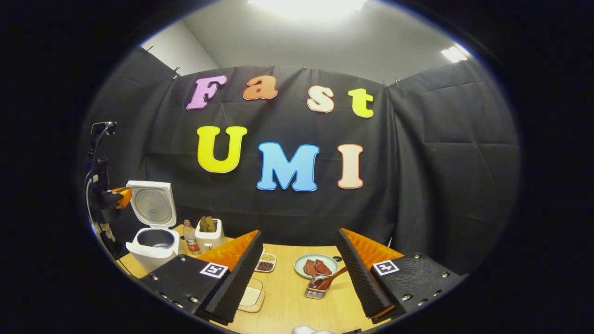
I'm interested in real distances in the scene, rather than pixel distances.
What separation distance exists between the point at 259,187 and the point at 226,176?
0.21 m

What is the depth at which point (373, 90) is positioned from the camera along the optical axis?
3.200ft

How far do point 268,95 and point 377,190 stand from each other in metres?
1.00

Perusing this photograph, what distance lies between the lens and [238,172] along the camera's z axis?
2.627ft

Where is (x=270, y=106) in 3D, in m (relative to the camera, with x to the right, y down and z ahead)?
(-0.171, -0.441, 0.839)

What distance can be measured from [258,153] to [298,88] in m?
0.56

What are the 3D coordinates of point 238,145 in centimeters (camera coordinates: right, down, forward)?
(-34.2, -15.9, 80.0)

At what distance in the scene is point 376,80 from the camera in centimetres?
107.8

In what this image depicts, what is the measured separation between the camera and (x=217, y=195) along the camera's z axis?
77.8 cm

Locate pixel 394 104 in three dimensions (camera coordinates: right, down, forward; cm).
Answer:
(77.8, -59.8, 91.0)

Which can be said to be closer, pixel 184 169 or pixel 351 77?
pixel 184 169

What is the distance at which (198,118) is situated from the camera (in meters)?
0.77

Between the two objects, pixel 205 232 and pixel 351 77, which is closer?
pixel 205 232

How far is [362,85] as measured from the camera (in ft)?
3.17

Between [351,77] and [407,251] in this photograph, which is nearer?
[407,251]

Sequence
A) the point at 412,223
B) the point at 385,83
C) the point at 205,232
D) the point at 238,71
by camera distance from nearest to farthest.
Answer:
the point at 205,232
the point at 412,223
the point at 238,71
the point at 385,83

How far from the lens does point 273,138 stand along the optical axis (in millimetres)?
832

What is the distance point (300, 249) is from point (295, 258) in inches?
3.60

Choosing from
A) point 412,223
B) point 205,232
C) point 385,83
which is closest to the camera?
point 205,232

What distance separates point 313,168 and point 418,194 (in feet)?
2.21

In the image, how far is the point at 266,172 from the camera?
2.689ft

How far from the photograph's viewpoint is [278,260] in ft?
1.89

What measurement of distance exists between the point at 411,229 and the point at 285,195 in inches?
31.31
